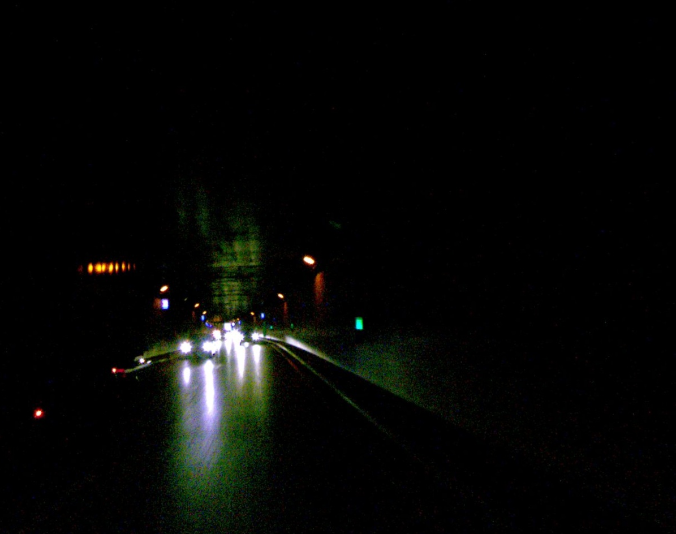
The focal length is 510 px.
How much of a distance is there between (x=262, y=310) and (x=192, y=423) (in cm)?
6824

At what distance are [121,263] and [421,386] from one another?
5.40 meters

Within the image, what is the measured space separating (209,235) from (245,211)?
3534 mm

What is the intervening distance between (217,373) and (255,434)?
11595 mm

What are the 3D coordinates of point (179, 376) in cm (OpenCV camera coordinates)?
(-578, 394, 1803)

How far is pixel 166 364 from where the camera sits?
80.3 ft

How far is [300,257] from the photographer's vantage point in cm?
2238

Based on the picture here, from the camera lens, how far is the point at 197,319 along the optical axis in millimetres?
54499

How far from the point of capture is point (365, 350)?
1296 centimetres

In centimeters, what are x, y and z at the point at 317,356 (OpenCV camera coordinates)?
(-88, 405, 2331)

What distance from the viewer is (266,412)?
9.79m

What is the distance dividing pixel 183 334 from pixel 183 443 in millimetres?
35473

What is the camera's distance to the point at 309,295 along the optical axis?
27.4 meters

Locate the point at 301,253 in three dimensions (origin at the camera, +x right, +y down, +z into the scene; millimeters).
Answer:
(-1494, -543, 21327)

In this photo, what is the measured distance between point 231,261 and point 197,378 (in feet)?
23.0

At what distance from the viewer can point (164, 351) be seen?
31.7 metres

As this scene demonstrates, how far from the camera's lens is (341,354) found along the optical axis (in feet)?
55.2

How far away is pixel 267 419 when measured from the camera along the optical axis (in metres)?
9.04
